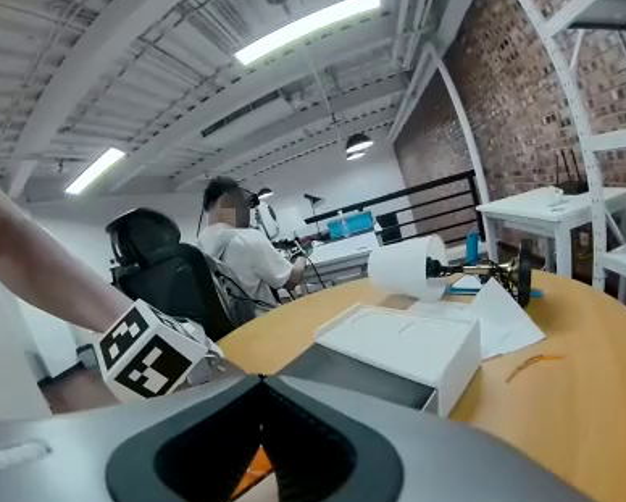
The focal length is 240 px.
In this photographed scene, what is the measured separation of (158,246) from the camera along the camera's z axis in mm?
769

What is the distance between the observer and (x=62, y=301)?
7.90 inches

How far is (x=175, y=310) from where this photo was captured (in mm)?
740

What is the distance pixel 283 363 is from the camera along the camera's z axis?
43.9 cm

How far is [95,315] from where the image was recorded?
0.221m

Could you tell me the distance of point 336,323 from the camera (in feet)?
1.432

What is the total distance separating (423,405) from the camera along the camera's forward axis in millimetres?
206
